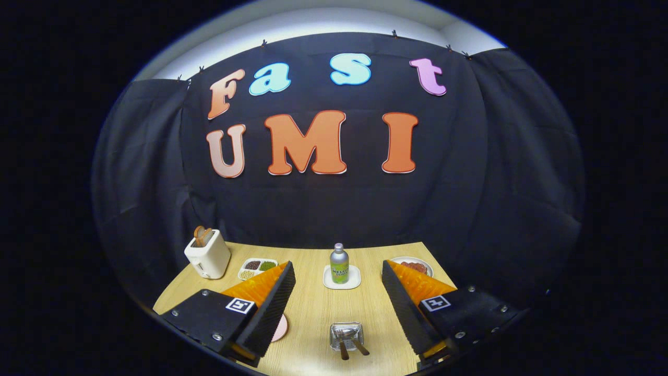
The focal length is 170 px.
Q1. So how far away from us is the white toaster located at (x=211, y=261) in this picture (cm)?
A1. 44.5 centimetres.

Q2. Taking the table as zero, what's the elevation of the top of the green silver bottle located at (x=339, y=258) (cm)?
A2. 17.2 centimetres.

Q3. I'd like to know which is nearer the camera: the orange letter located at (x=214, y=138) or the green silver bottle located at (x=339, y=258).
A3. The green silver bottle.

